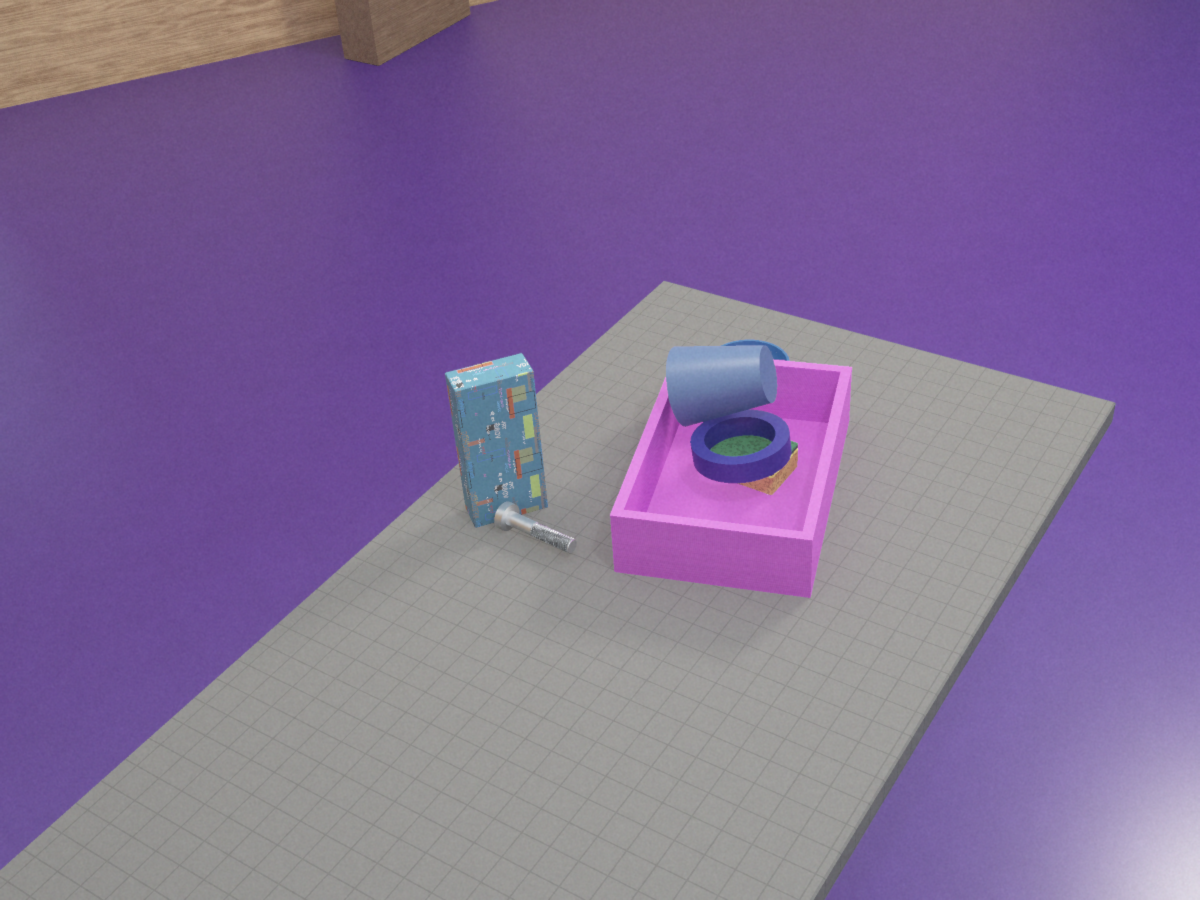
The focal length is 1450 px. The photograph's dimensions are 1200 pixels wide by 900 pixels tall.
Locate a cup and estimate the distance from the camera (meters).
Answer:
(718, 381), 1.511 meters

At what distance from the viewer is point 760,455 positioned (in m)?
1.495

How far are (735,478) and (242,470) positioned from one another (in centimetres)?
144.7

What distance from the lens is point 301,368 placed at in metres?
2.966

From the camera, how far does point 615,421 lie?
168.1cm

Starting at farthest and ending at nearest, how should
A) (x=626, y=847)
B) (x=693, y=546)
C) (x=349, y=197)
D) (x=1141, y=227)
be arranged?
(x=349, y=197) > (x=1141, y=227) > (x=693, y=546) > (x=626, y=847)

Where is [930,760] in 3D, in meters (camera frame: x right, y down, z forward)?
(0.469, 0.440, 2.049)

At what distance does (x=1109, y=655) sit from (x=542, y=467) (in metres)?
1.102

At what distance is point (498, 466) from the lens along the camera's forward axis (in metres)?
1.506

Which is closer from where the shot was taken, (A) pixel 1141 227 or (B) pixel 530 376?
(B) pixel 530 376

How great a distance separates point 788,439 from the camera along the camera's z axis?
4.968 feet

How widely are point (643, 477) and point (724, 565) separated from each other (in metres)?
0.140

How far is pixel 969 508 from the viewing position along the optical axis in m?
1.517

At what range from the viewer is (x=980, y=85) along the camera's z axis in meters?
3.869

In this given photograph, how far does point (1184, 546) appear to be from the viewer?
7.782 feet

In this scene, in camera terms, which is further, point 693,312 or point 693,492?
point 693,312

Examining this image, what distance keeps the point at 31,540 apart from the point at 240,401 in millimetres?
500

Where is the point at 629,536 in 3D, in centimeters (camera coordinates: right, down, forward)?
(2.9, 8.6, 143.8)
